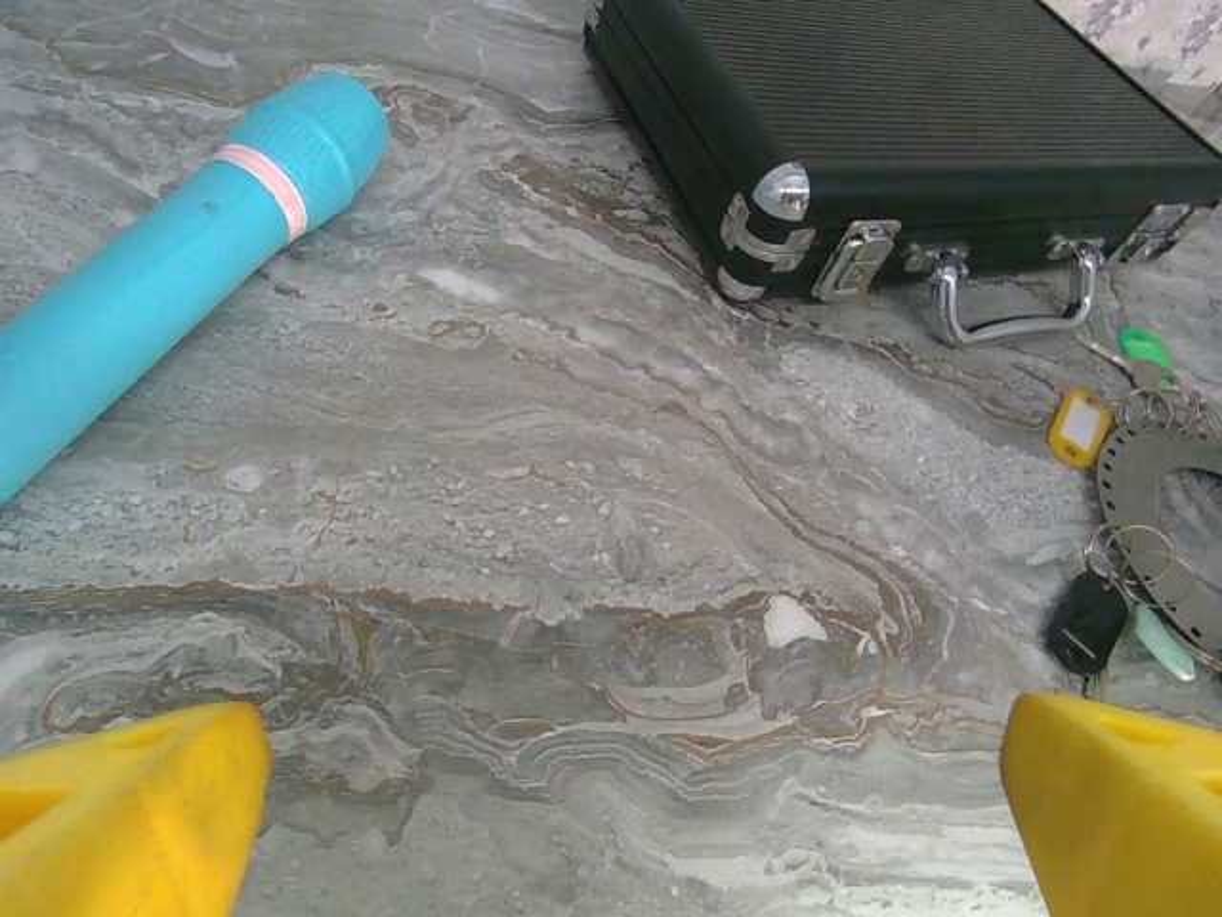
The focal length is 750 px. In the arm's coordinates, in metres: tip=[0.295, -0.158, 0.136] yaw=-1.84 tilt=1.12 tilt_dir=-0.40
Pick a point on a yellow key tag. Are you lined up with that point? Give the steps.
Yellow key tag: at (1079, 428)
Spot straight below the gripper: (509, 885)
Gap right in the picture ≈ 0.237 m
Gap up in the picture ≈ 0.187 m
Picture right, in the arm's axes = (cos(yaw), sin(yaw)) = (cos(-1.84), sin(-1.84)) = (-0.266, -0.964)
Picture up, in the arm's axes = (-sin(yaw), cos(yaw)) = (0.964, -0.266)
Move = gap right * picture right + gap up * picture up = 0.237 * (-0.266, -0.964) + 0.187 * (0.964, -0.266) = (0.117, -0.278) m
New position = tip + move = (0.295, -0.158) + (0.117, -0.278) = (0.412, -0.436) m
Length of the move = sqrt(0.117^2 + (-0.278)^2) = 0.302 m
Lined up (within 0.02 m)? 0.302 >= 0.02, so no
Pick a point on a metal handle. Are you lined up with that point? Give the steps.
Metal handle: at (944, 266)
Spot straight below the gripper: (509, 885)
Gap right in the picture ≈ 0.165 m
Gap up in the picture ≈ 0.244 m
Picture right, in the arm's axes = (cos(yaw), sin(yaw)) = (cos(-1.84), sin(-1.84)) = (-0.266, -0.964)
Picture up, in the arm's axes = (-sin(yaw), cos(yaw)) = (0.964, -0.266)
Move = gap right * picture right + gap up * picture up = 0.165 * (-0.266, -0.964) + 0.244 * (0.964, -0.266) = (0.191, -0.224) m
New position = tip + move = (0.295, -0.158) + (0.191, -0.224) = (0.486, -0.382) m
Length of the move = sqrt(0.191^2 + (-0.224)^2) = 0.294 m
Lined up (within 0.02 m)? 0.294 >= 0.02, so no
